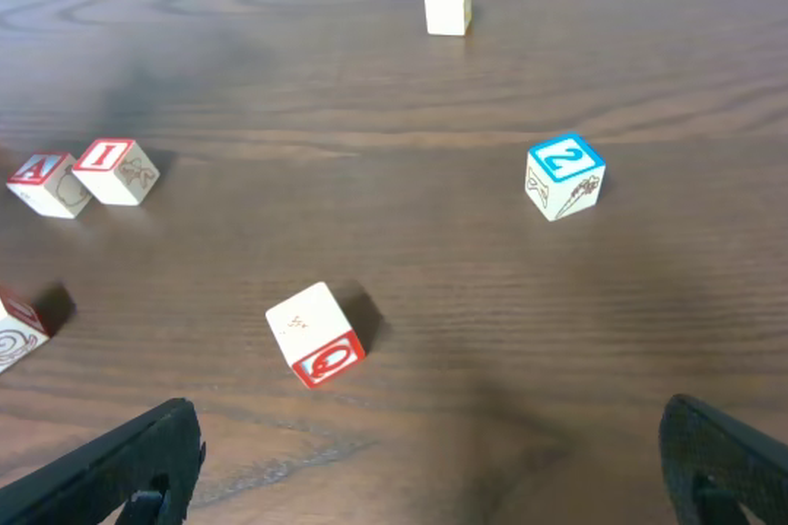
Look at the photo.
**I need the block seen at (565, 172) at the swirl drawing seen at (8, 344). Do I move it left or right in the picture?**
Left.

**Based on this camera view, which vertical direction (down or up) decreases the gripper's distance from the block seen at (565, 172)?**
Up.

**To get the block seen at (565, 172) onto the swirl drawing, is the required image direction down or up?**
Down.

